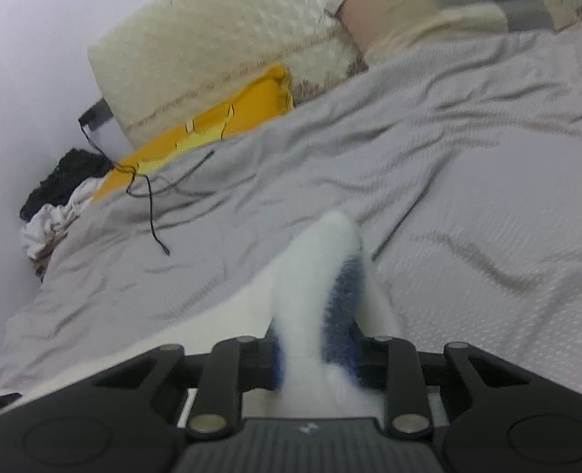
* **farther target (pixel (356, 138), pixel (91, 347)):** pixel (356, 138)
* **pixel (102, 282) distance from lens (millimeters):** 532
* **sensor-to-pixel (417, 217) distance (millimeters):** 326
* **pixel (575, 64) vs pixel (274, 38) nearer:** pixel (575, 64)
